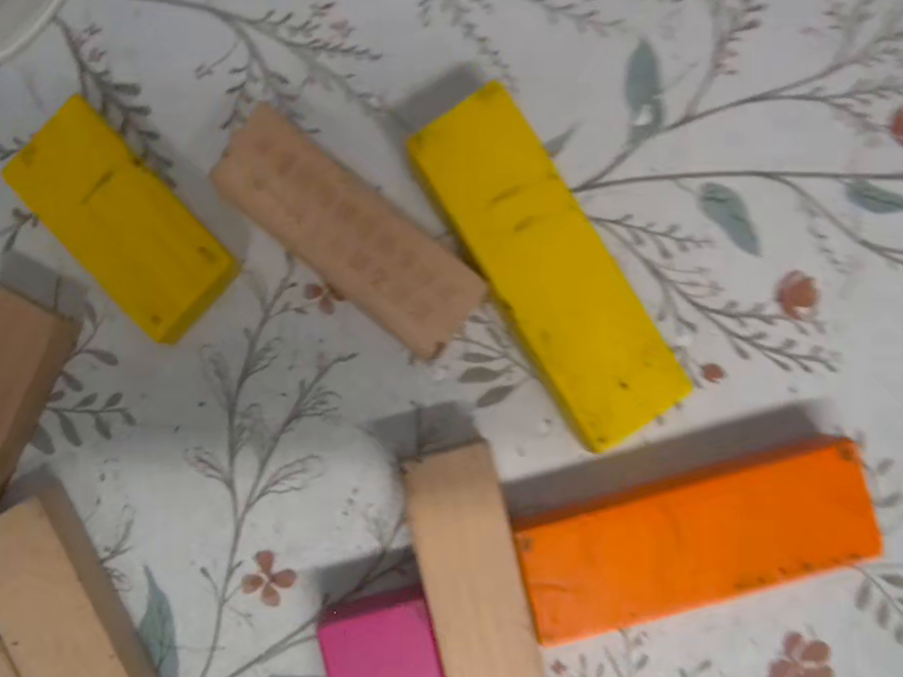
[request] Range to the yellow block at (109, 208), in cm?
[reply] That's 17.6 cm.
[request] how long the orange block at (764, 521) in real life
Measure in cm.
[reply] It's about 8.7 cm long.
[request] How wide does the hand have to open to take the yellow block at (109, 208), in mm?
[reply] roughly 29 mm
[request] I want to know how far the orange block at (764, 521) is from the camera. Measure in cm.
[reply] About 16.9 cm.
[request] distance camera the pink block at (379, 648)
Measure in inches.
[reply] It's roughly 6.7 in from the lens.
